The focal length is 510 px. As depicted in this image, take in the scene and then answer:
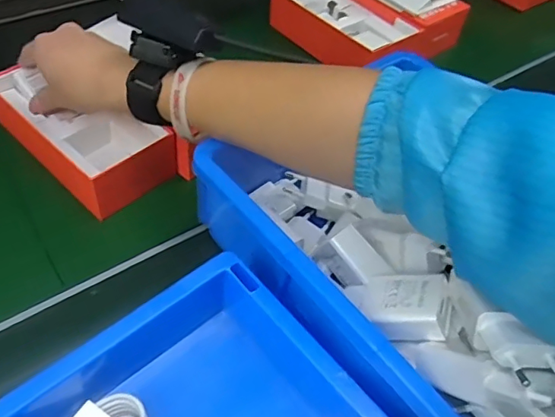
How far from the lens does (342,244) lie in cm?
35.4

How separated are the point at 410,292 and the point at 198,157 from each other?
165 millimetres

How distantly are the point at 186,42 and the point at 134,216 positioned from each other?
0.19 m

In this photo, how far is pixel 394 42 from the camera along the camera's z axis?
602 mm

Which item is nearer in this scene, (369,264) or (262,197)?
(369,264)

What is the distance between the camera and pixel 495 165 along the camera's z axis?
9.38 inches

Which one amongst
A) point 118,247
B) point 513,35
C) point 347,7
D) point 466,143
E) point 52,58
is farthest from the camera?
point 513,35

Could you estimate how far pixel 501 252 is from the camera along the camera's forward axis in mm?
237

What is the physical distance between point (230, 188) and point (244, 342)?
0.361 feet

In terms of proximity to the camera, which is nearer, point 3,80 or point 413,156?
point 413,156

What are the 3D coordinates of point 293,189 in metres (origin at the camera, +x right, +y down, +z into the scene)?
(0.013, -0.016, 0.432)

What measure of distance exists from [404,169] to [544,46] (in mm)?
656

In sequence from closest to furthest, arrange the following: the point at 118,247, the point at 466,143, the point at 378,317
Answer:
the point at 466,143, the point at 378,317, the point at 118,247

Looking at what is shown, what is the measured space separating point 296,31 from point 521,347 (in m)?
0.47

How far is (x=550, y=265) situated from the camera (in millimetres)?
223

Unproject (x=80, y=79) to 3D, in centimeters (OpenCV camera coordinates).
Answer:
(-15.1, -9.9, 37.7)

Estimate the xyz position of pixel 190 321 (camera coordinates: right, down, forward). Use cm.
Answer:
(-6.0, 7.8, 35.2)

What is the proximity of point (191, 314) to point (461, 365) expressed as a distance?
0.17 metres

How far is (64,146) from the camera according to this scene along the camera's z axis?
1.467ft

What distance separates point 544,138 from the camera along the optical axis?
0.23 metres

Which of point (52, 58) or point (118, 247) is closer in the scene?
point (52, 58)

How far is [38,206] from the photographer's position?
0.44 meters

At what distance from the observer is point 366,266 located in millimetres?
351
